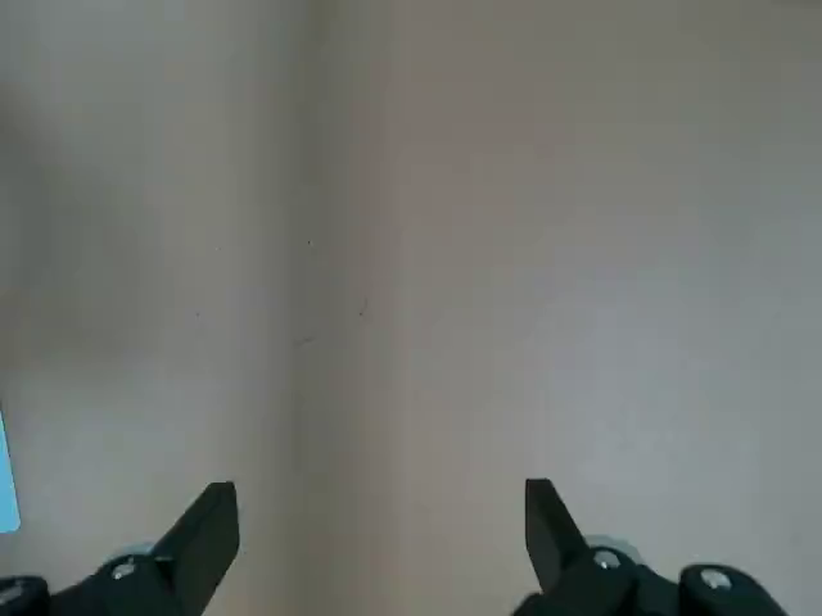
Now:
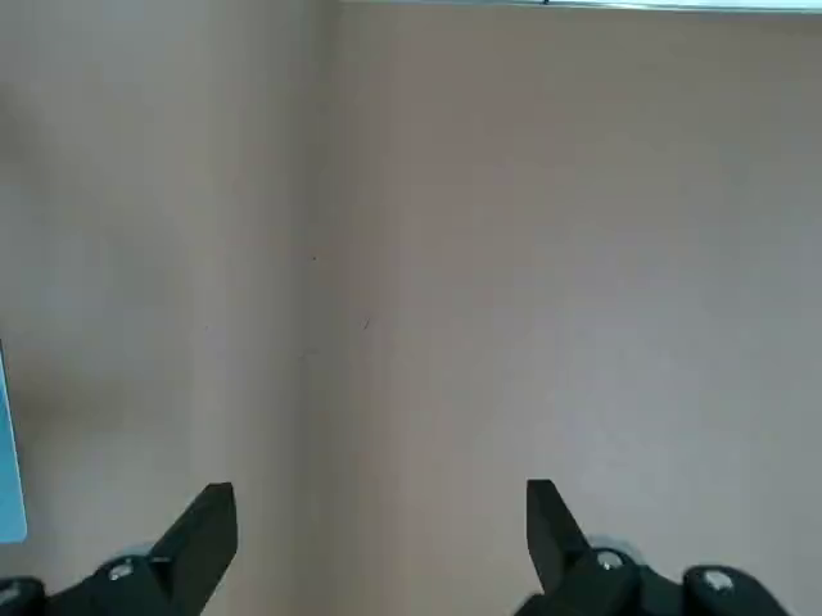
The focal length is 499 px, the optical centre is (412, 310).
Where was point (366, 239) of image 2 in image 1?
[362, 224]
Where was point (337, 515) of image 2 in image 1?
[333, 505]
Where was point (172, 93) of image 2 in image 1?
[159, 72]
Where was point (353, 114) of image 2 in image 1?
[348, 94]
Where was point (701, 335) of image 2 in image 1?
[706, 322]
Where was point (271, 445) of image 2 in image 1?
[266, 436]
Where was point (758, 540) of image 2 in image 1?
[761, 530]
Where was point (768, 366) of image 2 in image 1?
[775, 353]
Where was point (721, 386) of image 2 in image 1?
[726, 375]
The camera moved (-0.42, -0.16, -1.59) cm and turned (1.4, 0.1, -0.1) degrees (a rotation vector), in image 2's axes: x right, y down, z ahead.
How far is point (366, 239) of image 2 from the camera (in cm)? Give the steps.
Same point in image 1: (362, 224)
Lens distortion: small
With the camera's turn undone = (362, 224) rotated by (-1.4, -0.1, 0.1) degrees = (361, 236)
Parallax in x = 361 - 366 = -5 px, too small to triangulate
Depth by eye ≈ 59.3 cm
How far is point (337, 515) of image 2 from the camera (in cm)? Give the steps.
Same point in image 1: (333, 505)
Lens distortion: small
With the camera's turn undone = (333, 505) rotated by (-1.4, -0.1, 0.1) degrees = (331, 519)
Parallax in x = 331 - 337 = -6 px, too small to triangulate
Depth by eye ≈ 61.3 cm
